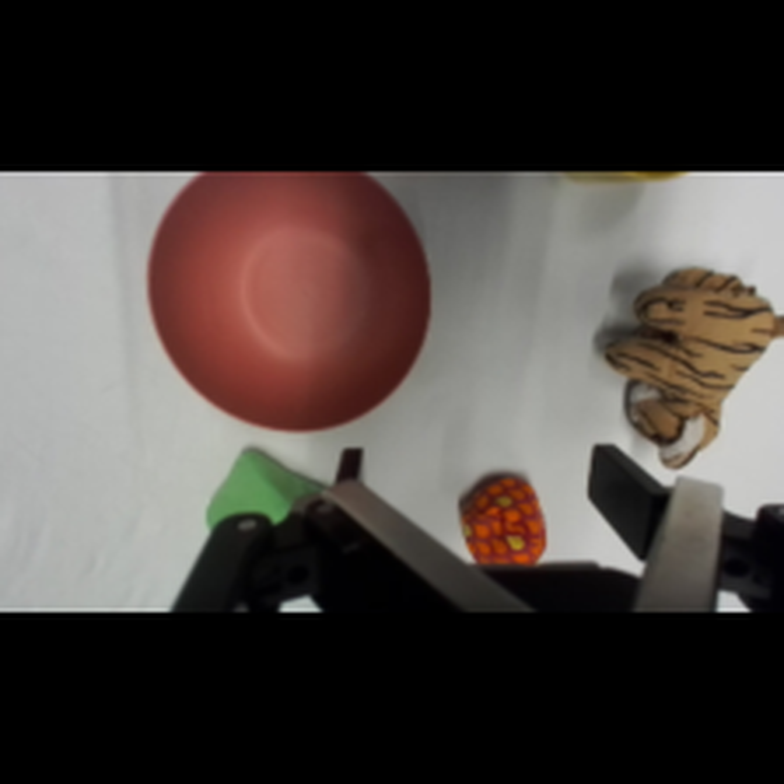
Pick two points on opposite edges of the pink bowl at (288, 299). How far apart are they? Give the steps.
True span ≈ 17.2 cm
Edge pixels: (152, 301), (428, 301)
Span in pixels = 428 − 152 = 276 px
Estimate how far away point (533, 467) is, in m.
0.364
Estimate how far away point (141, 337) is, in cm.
32.1
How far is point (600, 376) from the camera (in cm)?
34.3
